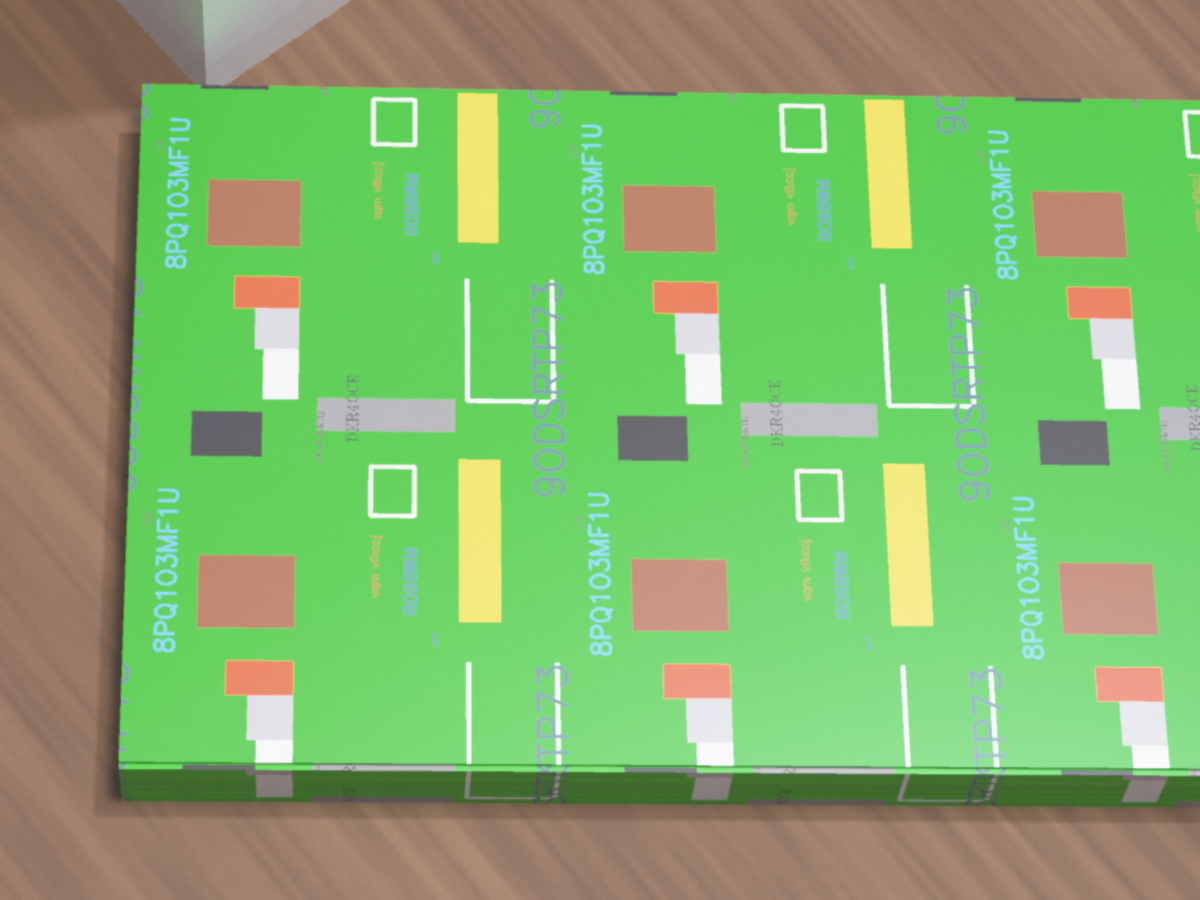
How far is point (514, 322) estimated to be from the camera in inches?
32.15

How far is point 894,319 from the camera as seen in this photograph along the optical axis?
822 mm

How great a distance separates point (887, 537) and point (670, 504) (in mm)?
41

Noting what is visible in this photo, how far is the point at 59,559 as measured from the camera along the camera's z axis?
80.7cm

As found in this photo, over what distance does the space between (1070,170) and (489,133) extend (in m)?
0.113

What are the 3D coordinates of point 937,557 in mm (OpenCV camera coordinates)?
(63, 20, 800)

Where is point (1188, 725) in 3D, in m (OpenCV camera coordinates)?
(0.108, 0.050, 0.787)

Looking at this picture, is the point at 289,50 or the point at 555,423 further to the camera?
the point at 289,50

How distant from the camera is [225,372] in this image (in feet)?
2.652

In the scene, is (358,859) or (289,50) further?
(289,50)

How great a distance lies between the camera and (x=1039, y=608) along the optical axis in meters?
0.796

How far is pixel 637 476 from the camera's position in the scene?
0.804m

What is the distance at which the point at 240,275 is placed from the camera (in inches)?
32.19

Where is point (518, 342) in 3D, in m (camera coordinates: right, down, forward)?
(-0.015, -0.020, 0.815)

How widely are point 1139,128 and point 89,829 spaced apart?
9.69 inches

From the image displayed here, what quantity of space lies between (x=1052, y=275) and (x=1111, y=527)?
5.4 cm

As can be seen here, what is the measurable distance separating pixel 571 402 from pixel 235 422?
0.063m

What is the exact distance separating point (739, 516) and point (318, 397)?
0.082m

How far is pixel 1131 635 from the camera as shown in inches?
31.30

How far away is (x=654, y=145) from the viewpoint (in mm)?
836
